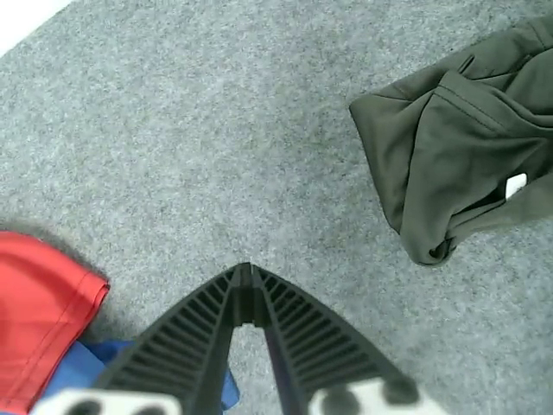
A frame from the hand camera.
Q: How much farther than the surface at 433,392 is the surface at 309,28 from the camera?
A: About 5.3 centimetres.
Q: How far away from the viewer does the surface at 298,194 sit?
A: About 31.3 centimetres.
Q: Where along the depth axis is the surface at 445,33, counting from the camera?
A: About 31.5 centimetres.
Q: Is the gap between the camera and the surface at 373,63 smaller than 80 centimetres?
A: Yes.
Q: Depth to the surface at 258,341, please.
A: About 30.2 centimetres.
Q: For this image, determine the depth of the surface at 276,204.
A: About 31.5 centimetres.
